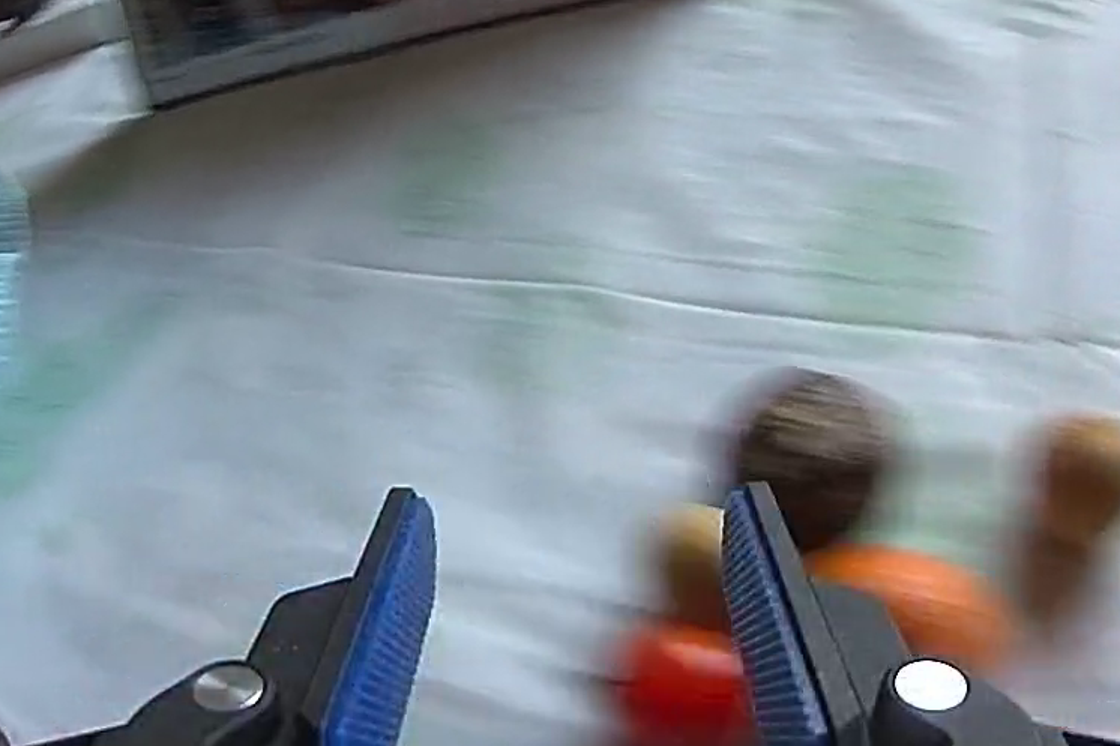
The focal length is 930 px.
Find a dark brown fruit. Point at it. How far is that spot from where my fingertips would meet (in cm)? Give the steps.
Where the fingertips would meet: at (584, 531), depth ≈ 12.9 cm
Dark brown fruit: at (815, 440), depth ≈ 17.6 cm
Ahead = object depth - fingertip depth = 17.6 - 12.9 = 4.7 cm
Right of the fingertips ≈ 4.6 cm
Down from the fingertips ≈ -0.4 cm
Total distance = √(ahead² + right² + down²) = √(4.7² + 4.6² + (-0.4)²) = 6.6 cm
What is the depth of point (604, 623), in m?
0.181
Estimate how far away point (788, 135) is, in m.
0.288
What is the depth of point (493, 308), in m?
0.259
